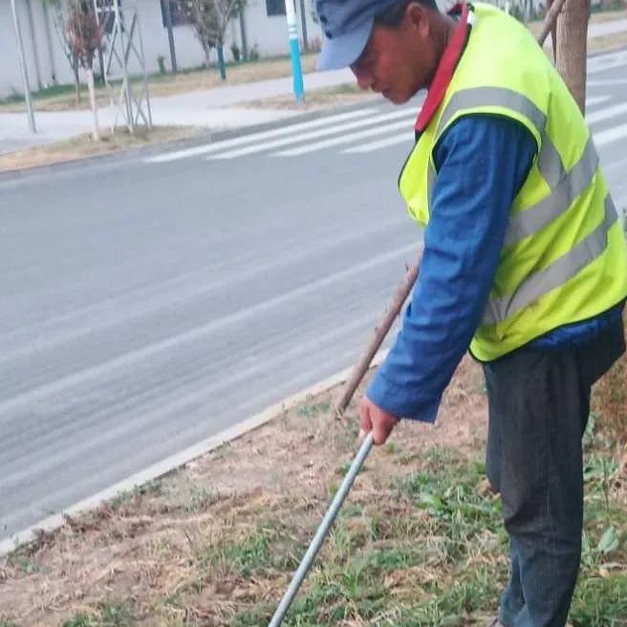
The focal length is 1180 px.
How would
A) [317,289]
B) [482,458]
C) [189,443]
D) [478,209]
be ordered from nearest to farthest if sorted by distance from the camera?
[478,209] < [482,458] < [189,443] < [317,289]

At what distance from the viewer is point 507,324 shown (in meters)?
2.69

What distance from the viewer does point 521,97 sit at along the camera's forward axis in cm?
247

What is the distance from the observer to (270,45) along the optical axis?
35662 millimetres

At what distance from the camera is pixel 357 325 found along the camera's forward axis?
7.17 meters

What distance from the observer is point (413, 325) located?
2591 millimetres

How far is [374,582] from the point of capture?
369 cm

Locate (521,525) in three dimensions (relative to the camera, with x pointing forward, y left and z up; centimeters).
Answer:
(289, -51, -52)

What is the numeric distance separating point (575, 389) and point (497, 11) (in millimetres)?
906

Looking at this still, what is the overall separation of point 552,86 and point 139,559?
2327 millimetres

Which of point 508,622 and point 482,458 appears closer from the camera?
point 508,622

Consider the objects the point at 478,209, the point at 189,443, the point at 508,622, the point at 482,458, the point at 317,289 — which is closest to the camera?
the point at 478,209

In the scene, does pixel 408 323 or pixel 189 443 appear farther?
pixel 189 443

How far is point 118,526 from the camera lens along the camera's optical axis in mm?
4446

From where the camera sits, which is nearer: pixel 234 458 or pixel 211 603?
pixel 211 603

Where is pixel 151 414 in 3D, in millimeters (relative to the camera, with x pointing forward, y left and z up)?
(5900, 803, -502)

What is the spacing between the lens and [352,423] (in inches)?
205

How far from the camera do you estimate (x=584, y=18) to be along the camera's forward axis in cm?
522

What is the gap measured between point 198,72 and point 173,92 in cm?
670

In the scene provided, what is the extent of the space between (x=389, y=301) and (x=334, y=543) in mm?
3808

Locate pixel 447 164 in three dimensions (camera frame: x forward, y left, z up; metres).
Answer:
(2.47, -0.28, 0.31)

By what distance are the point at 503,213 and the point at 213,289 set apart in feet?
19.4

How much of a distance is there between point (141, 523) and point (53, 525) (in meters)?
0.40
